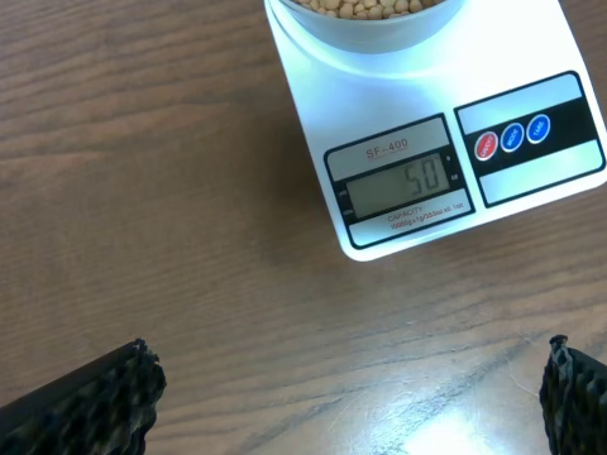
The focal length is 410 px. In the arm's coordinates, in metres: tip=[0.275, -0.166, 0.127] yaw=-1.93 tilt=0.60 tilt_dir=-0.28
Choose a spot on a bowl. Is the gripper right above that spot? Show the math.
Bowl: pixel (388, 36)
Going straight down, the gripper lands at: (364, 323)
Gap right in the image ~ 0.011 m
Gap up in the image ~ 0.130 m
Image right, in the arm's axes = (cos(yaw), sin(yaw)) = (cos(-1.93), sin(-1.93)) = (-0.352, -0.936)
Image up, in the arm's axes = (-sin(yaw), cos(yaw)) = (0.936, -0.352)
Move = gap right * image right + gap up * image up = 0.011 * (-0.352, -0.936) + 0.130 * (0.936, -0.352) = (0.118, -0.056) m
New position = tip + move = (0.275, -0.166) + (0.118, -0.056) = (0.393, -0.222) m
Distance to move = sqrt(0.118**2 + (-0.056)**2) = 0.131 m
Lined up (within 0.02 m)? 0.131 >= 0.02, so no
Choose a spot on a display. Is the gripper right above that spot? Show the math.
Display: pixel (407, 182)
Going straight down, the gripper lands at: (364, 323)
Gap right in the image ~ 0.022 m
Gap up in the image ~ 0.075 m
Image right, in the arm's axes = (cos(yaw), sin(yaw)) = (cos(-1.93), sin(-1.93)) = (-0.352, -0.936)
Image up, in the arm's axes = (-sin(yaw), cos(yaw)) = (0.936, -0.352)
Move = gap right * image right + gap up * image up = 0.022 * (-0.352, -0.936) + 0.075 * (0.936, -0.352) = (0.062, -0.047) m
New position = tip + move = (0.275, -0.166) + (0.062, -0.047) = (0.337, -0.213) m
Distance to move = sqrt(0.062**2 + (-0.047)**2) = 0.078 m
Lined up (within 0.02 m)? 0.078 >= 0.02, so no
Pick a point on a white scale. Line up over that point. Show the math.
White scale: pixel (455, 128)
Going straight down, the gripper lands at: (364, 323)
Gap right in the image ~ 0.048 m
Gap up in the image ~ 0.103 m
Image right, in the arm's axes = (cos(yaw), sin(yaw)) = (cos(-1.93), sin(-1.93)) = (-0.352, -0.936)
Image up, in the arm's axes = (-sin(yaw), cos(yaw)) = (0.936, -0.352)
Move = gap right * image right + gap up * image up = 0.048 * (-0.352, -0.936) + 0.103 * (0.936, -0.352) = (0.080, -0.081) m
New position = tip + move = (0.275, -0.166) + (0.080, -0.081) = (0.355, -0.247) m
Distance to move = sqrt(0.080**2 + (-0.081)**2) = 0.114 m
Lined up before moving (within 0.02 m)? 0.114 >= 0.02, so no
